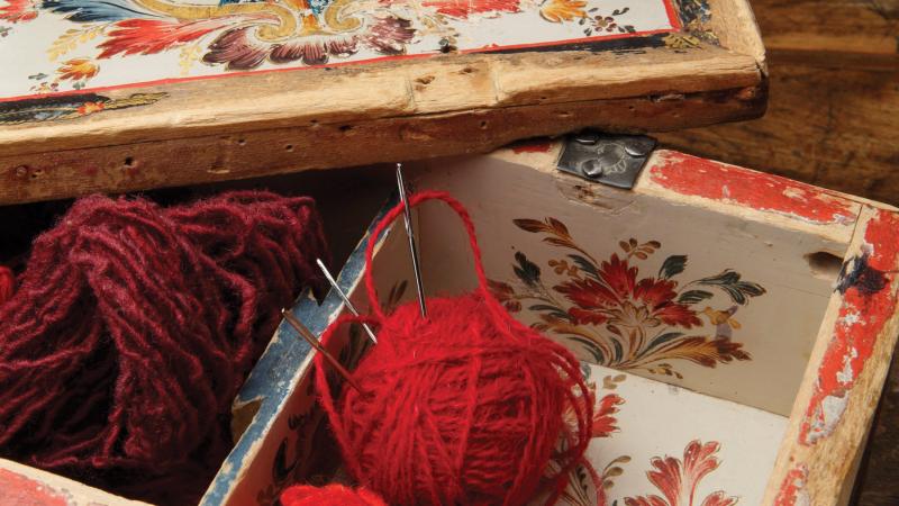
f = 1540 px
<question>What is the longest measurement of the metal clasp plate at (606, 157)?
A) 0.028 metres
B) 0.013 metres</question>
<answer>A</answer>
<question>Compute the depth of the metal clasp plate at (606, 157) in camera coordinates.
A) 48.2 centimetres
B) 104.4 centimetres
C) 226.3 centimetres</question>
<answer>A</answer>
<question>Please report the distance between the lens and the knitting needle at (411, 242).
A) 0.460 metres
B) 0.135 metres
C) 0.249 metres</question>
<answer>A</answer>
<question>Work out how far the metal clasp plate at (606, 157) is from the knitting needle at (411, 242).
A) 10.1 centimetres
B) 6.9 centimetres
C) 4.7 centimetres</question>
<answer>B</answer>
